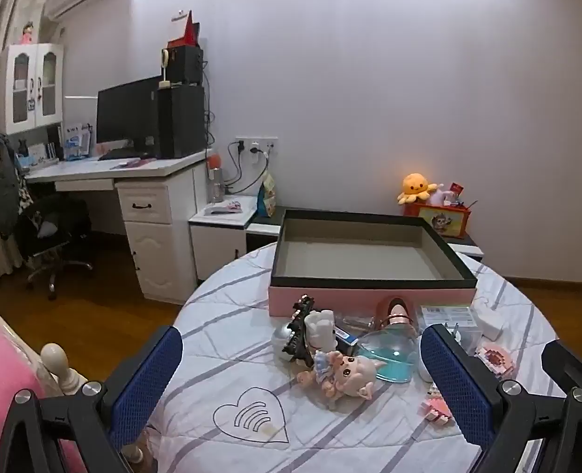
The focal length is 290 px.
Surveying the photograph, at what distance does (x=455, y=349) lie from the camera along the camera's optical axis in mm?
80

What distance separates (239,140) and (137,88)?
71.9 cm

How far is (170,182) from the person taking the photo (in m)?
1.177

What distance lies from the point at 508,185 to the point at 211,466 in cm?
188.7

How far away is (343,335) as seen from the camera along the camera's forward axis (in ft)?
0.992

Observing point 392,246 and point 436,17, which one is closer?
point 392,246

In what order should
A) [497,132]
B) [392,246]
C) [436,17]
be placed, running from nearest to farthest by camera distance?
[392,246]
[436,17]
[497,132]

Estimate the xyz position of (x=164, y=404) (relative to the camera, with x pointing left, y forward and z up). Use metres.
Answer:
(0.124, 0.225, -0.161)

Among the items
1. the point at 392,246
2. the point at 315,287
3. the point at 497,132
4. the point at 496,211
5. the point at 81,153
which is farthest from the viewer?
the point at 81,153

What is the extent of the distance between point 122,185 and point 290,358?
4.089 ft

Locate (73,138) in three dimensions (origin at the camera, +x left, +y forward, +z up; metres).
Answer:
(1.709, 1.680, 0.779)

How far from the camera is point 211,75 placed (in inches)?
55.83

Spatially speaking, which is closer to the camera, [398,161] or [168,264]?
[168,264]

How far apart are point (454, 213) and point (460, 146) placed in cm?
40.9

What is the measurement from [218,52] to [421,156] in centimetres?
128.0

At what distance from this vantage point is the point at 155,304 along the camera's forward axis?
142.9 cm

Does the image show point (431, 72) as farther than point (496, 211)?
No

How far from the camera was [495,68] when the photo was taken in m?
1.110

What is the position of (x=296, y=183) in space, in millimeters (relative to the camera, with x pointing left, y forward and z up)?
(-28, 1604, 299)

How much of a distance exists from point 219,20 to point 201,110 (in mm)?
574

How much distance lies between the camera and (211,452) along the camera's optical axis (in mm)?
183

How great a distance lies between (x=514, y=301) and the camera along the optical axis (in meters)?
0.365

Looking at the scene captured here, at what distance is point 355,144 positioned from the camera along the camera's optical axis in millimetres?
1460
